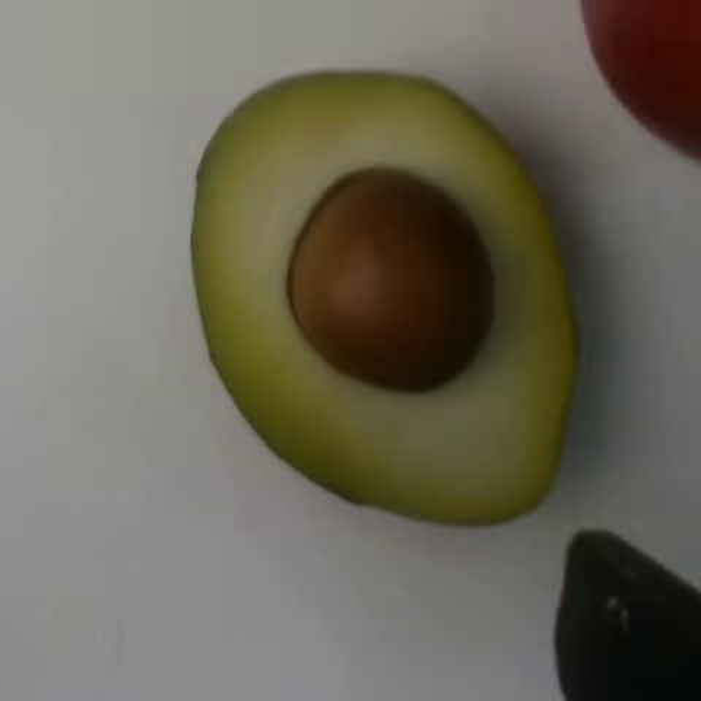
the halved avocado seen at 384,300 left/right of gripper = right
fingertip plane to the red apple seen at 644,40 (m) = 0.034
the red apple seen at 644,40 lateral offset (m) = 0.055 right
